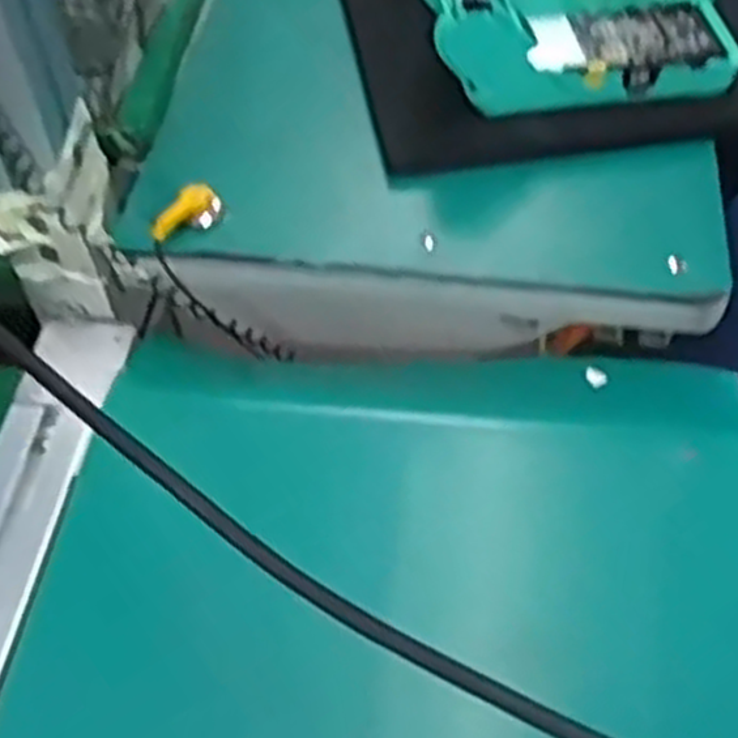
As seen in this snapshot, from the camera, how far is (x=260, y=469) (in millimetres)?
489

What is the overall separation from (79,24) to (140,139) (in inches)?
2.58

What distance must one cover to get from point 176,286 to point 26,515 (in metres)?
0.13

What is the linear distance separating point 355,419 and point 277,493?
0.05 metres

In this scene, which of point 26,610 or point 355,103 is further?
point 355,103

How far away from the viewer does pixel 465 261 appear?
0.49m

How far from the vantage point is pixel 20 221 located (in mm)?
464

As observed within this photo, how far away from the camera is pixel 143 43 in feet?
1.89

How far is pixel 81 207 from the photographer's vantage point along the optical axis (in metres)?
0.47

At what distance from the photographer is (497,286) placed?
19.13 inches

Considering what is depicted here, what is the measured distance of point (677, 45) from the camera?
1.860 feet

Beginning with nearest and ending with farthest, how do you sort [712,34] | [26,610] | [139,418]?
[26,610]
[139,418]
[712,34]

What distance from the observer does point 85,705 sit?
0.43 metres

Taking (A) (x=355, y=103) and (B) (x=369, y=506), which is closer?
(B) (x=369, y=506)

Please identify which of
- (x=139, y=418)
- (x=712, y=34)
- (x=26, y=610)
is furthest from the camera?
(x=712, y=34)

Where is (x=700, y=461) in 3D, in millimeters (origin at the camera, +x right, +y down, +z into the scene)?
(145, 40, 435)

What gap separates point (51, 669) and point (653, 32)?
0.45 m

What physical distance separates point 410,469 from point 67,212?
7.58 inches

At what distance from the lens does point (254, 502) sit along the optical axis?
48.4 cm

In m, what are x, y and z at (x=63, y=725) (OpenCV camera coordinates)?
(-0.123, 0.144, 0.415)

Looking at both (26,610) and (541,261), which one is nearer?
(26,610)

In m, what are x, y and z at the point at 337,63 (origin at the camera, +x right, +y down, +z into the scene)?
(-0.017, -0.174, 0.597)

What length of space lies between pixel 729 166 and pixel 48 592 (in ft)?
1.99
